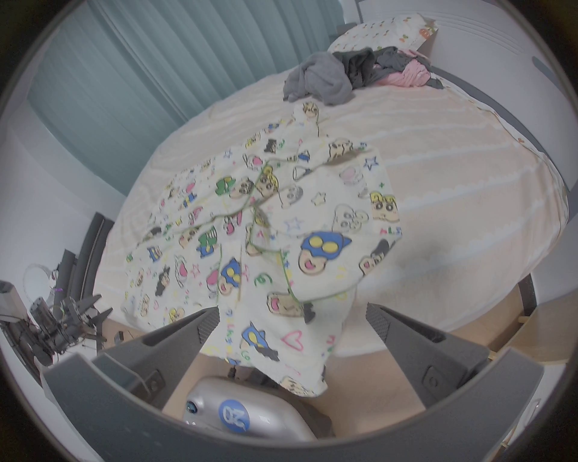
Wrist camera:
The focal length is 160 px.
The point at (378, 136) lies at roughly 23.1 centimetres from the camera.
The real-world distance between the point at (378, 136) and the point at (345, 228) is approximately 20.1 centimetres.
Comparing the point at (345, 228) with the point at (198, 249), the object at greater depth is the point at (198, 249).
